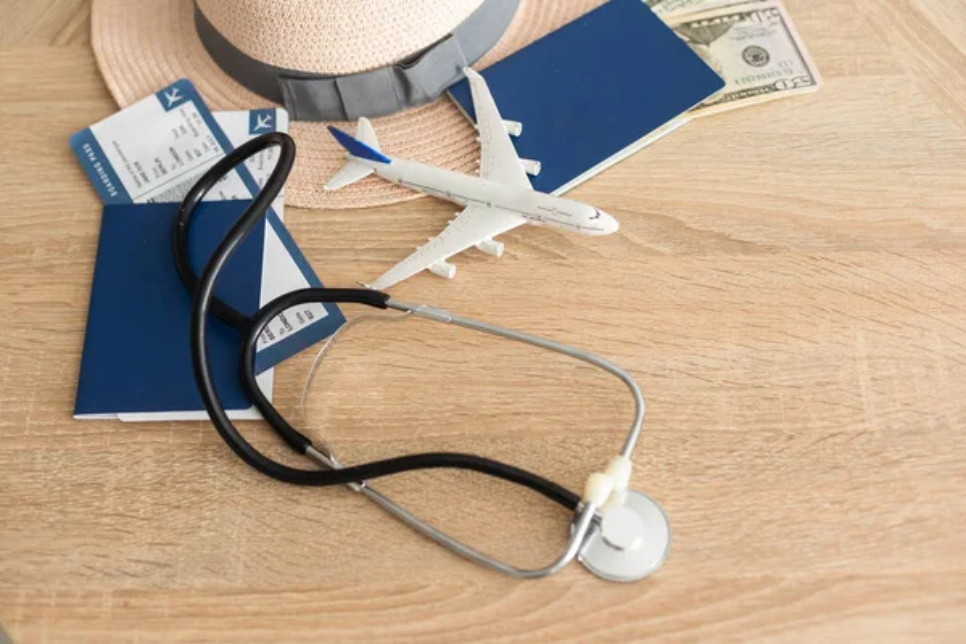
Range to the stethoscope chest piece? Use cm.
The distance between the lens and the stethoscope chest piece is 63.8 centimetres.
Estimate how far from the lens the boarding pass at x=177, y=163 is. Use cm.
Relative to the camera, the boarding pass at x=177, y=163 sits at a depth of 76.2 centimetres.
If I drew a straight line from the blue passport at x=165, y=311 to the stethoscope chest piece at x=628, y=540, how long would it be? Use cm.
The estimated distance from the stethoscope chest piece at x=628, y=540 to the blue passport at x=165, y=311 is 25.7 centimetres.
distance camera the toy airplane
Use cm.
From the look of it, the toy airplane is 72.1 centimetres from the camera.
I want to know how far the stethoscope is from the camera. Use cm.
The stethoscope lies at roughly 62.8 centimetres from the camera.
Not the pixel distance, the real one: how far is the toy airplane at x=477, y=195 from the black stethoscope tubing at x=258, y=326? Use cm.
The actual distance between the toy airplane at x=477, y=195 and the black stethoscope tubing at x=258, y=326 is close to 12.9 centimetres.
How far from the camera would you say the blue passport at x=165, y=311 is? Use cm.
The camera sees the blue passport at x=165, y=311 at a depth of 71.9 centimetres.
